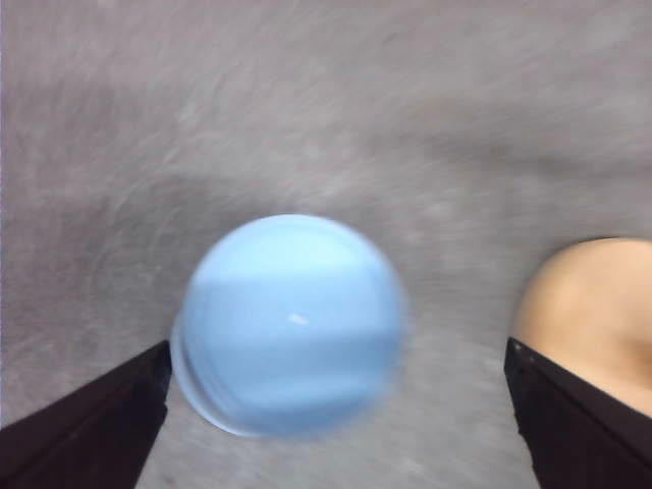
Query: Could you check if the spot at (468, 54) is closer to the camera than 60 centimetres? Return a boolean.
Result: true
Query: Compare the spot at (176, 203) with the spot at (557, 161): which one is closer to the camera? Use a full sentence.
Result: Comparing the spot at (176, 203) with the spot at (557, 161), the nearer to the camera is the spot at (176, 203).
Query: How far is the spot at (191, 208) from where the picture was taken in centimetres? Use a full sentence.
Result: The spot at (191, 208) is at a depth of 23.6 centimetres.
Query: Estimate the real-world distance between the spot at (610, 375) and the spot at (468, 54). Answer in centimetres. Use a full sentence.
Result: The distance of the spot at (610, 375) from the spot at (468, 54) is about 20.7 centimetres.
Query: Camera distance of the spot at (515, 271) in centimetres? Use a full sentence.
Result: The spot at (515, 271) appears at a camera distance of 26.4 centimetres.
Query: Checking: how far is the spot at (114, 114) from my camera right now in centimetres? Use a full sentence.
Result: The estimated depth of the spot at (114, 114) from the camera is 24.0 centimetres.
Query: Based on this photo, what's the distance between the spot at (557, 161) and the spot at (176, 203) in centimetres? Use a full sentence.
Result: The actual distance between the spot at (557, 161) and the spot at (176, 203) is close to 22.7 centimetres.
